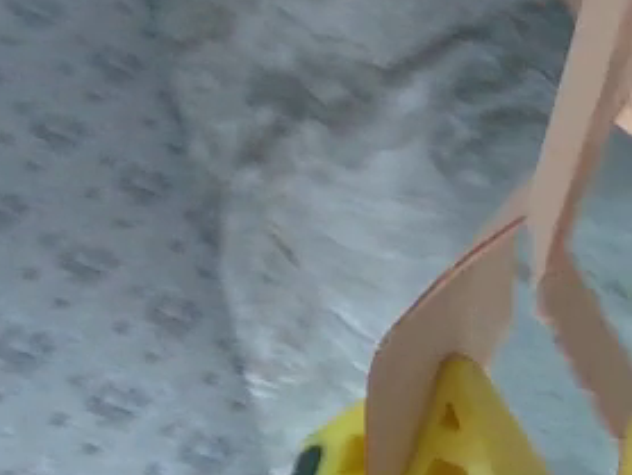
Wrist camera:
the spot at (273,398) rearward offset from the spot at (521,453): 493 mm.
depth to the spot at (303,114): 597 mm.
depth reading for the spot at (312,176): 602 mm.
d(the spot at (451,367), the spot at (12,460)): 557 mm.
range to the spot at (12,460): 680 mm.
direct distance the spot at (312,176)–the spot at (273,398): 195 mm.
